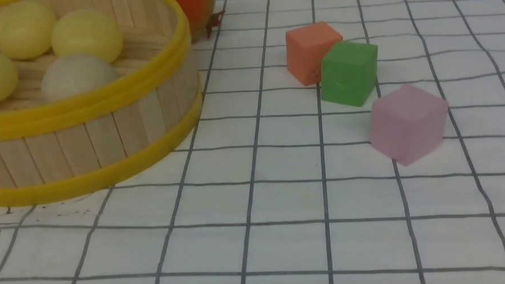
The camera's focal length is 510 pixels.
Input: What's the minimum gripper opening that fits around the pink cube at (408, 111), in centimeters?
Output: 5.3 cm
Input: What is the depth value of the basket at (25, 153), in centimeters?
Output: 32.2 cm
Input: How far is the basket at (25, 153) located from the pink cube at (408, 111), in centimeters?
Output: 24.4 cm
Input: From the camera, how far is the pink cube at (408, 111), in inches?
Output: 13.2 in
